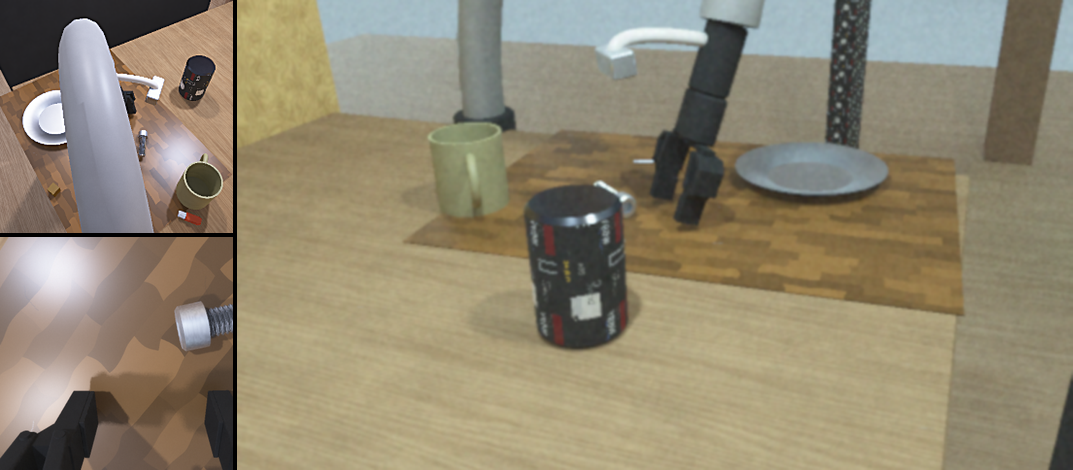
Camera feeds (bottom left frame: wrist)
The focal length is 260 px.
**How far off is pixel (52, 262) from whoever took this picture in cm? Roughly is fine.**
16 centimetres

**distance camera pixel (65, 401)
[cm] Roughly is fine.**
17 centimetres

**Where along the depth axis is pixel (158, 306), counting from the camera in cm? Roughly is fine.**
15 centimetres

